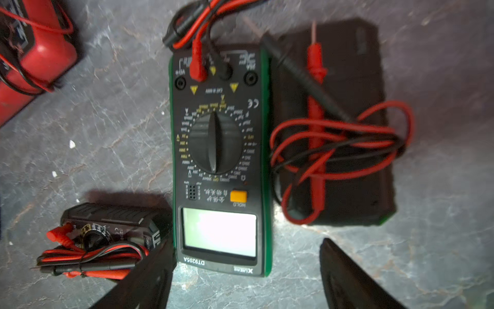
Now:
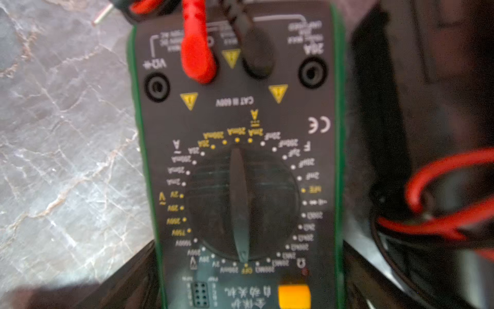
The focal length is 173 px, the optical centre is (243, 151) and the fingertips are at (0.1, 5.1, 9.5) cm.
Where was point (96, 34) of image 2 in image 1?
[148, 51]
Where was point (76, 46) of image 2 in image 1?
[138, 56]
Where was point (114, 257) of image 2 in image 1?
[142, 176]
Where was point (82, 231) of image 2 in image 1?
[128, 158]
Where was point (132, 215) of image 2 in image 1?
[154, 151]
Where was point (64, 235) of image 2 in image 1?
[118, 160]
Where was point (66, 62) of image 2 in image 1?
[132, 64]
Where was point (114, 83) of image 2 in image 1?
[154, 76]
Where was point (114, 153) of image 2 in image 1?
[150, 114]
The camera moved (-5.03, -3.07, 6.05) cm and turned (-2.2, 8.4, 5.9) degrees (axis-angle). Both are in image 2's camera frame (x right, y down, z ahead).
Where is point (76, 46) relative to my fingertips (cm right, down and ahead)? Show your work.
Same point in image 1: (138, 56)
Lens distortion: small
With the camera's turn undone = (138, 56) rotated by (2.2, -8.4, -5.9) degrees = (85, 50)
Parallax in x = 85 - 76 = 9 px, too small to triangulate
Depth by eye ≈ 8.8 cm
Right of the camera ≈ -8.5 cm
Down from the camera ≈ -4.9 cm
Offset = (right, down, depth) - fingertips = (-8.5, -4.9, 8.8) - (0.1, 5.1, 9.5) = (-8.6, -10.0, -0.7) cm
Between the fingers? no
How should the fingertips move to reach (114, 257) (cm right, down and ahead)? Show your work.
Same point in image 1: (142, 176)
Lens distortion: small
With the camera's turn undone = (142, 176) rotated by (2.2, -8.4, -5.9) degrees = (109, 184)
Parallax in y = 184 - 257 = -73 px
Pixels from centre = 184 - 151 = 33 px
Depth = (focal length * move down - pixels from centre * move ahead) / parallax = (173 * (-3.07) - 33 * 6.05) / (-73) = (-531.11 - 199.65) / (-73) = -730.76 / (-73) = 10.0 cm
Right of the camera ≈ -7.5 cm
Down from the camera ≈ 5.7 cm
Offset = (right, down, depth) - fingertips = (-7.5, 5.7, 10.0) - (0.1, 5.1, 9.5) = (-7.6, 0.6, 0.5) cm
Between the fingers? no
